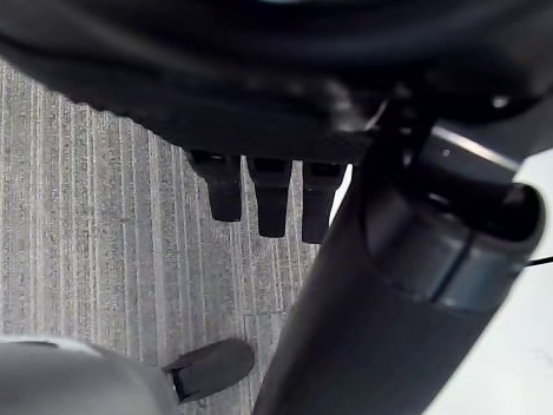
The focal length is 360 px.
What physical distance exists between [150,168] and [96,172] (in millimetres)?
72

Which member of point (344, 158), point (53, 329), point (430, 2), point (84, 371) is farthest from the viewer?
point (53, 329)

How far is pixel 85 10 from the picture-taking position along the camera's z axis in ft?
0.17

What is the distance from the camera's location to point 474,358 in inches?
10.10

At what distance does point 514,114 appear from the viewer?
0.05 metres

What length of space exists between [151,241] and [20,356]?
0.44 m

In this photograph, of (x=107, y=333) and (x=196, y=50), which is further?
(x=107, y=333)

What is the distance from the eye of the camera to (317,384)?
0.216 ft

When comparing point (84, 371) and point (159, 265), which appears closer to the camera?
point (84, 371)

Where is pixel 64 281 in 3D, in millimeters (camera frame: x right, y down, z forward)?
(-292, 105, 543)

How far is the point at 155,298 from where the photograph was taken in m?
0.56

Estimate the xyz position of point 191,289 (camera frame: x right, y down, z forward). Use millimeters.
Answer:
(-129, 127, 566)

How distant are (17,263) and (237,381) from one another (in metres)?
0.35

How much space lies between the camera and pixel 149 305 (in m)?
0.55

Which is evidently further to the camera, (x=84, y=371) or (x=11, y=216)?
(x=11, y=216)

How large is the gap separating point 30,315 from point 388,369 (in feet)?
1.97

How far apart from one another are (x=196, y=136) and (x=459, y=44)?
5.2 cm

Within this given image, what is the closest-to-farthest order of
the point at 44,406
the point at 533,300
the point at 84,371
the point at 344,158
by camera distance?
the point at 344,158 < the point at 44,406 < the point at 84,371 < the point at 533,300

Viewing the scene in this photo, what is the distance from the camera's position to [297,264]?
1.977 feet

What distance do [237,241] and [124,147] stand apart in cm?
21.7

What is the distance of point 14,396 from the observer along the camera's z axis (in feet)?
0.39

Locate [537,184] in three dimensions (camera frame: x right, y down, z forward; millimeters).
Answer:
(151, -14, 190)

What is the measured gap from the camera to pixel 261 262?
0.59 meters
